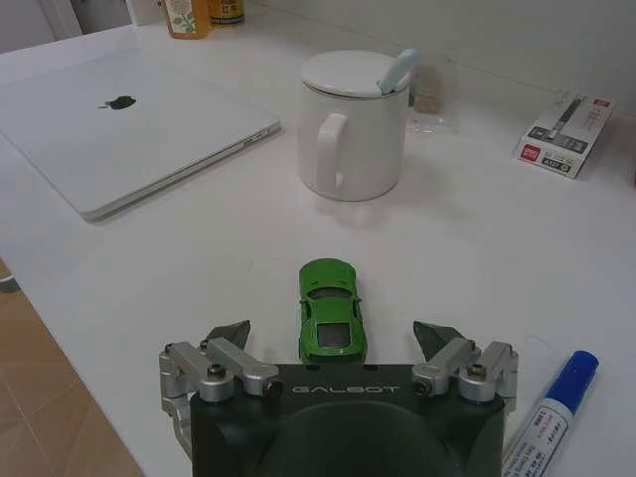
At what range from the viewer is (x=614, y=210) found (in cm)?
32.6

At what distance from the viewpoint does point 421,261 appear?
0.282 meters

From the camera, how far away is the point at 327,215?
317 millimetres

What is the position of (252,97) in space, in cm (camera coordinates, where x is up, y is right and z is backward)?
(17.3, -7.2, -46.7)

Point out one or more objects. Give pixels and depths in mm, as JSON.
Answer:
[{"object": "white mug", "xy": [351, 124], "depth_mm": 279}, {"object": "blue-capped marker", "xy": [549, 416], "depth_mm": 195}, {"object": "green toy car", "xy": [331, 308], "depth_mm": 223}, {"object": "small white box", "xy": [567, 123], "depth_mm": 385}]

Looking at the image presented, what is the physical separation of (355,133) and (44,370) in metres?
1.118

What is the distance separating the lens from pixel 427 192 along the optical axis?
341mm

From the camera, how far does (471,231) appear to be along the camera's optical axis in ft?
1.006

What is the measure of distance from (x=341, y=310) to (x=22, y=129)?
38.5 centimetres

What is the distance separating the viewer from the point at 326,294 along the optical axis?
238 millimetres

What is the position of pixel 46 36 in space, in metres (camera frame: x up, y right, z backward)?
(0.905, -1.172, -1.702)

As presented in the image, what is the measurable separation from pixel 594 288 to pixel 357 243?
0.167 metres

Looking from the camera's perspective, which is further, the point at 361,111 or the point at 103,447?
the point at 103,447

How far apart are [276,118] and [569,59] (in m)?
0.359

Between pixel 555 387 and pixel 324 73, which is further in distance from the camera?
pixel 324 73

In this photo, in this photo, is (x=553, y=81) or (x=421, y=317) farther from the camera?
(x=553, y=81)

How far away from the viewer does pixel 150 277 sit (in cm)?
26.8

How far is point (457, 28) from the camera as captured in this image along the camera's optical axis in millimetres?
527
